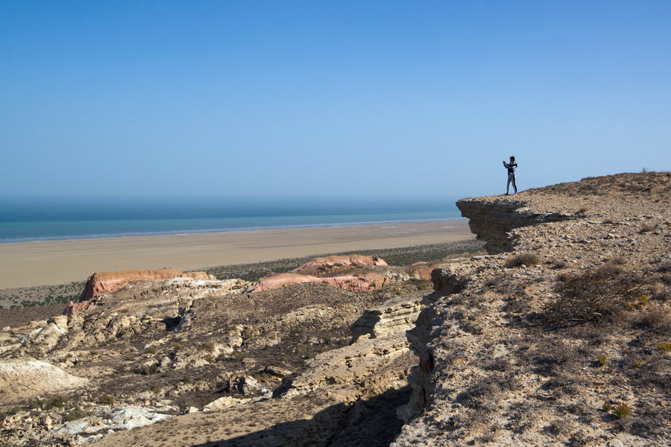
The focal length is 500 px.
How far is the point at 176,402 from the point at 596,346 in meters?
10.0

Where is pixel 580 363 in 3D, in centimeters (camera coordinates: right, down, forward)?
(291, 166, 590)

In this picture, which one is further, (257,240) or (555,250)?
(257,240)

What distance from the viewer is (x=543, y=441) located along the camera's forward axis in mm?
4625

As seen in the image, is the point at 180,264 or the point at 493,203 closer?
the point at 493,203

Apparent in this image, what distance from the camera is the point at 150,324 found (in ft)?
61.4

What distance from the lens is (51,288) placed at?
114 feet

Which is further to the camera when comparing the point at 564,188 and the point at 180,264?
the point at 180,264

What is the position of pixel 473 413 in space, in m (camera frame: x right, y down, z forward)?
(1.44, 1.97, 5.18)

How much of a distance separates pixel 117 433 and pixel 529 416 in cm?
826

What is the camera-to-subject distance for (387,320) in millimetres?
15617

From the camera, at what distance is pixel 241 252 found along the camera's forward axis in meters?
54.8

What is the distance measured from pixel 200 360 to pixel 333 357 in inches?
178

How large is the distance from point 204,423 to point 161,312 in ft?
35.4

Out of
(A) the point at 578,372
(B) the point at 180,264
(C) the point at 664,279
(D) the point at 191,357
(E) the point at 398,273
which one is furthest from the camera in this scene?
(B) the point at 180,264

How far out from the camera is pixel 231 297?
2000 cm

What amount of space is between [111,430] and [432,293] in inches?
276

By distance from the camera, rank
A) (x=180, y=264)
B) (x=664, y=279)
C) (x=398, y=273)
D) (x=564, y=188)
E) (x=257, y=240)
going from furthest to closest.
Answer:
1. (x=257, y=240)
2. (x=180, y=264)
3. (x=398, y=273)
4. (x=564, y=188)
5. (x=664, y=279)

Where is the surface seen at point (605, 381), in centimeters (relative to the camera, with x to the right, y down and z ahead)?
(298, 175, 549)

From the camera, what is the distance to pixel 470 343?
6629mm

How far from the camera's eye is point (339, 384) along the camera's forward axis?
11625 millimetres

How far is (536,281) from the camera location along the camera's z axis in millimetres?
8453

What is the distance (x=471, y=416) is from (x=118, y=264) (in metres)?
45.5
